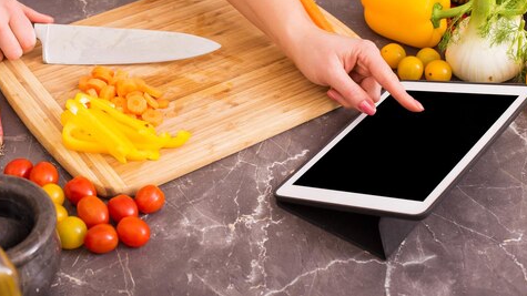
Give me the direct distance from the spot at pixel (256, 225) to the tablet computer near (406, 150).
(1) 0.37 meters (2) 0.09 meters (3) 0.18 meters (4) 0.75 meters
(3)
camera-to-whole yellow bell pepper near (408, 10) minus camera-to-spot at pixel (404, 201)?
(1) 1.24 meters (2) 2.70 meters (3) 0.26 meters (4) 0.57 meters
(3)
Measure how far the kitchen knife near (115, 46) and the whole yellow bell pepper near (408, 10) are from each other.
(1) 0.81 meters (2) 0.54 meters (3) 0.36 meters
(3)
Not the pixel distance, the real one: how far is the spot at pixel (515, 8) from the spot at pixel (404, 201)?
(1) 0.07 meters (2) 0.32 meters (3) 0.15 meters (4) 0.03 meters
(2)
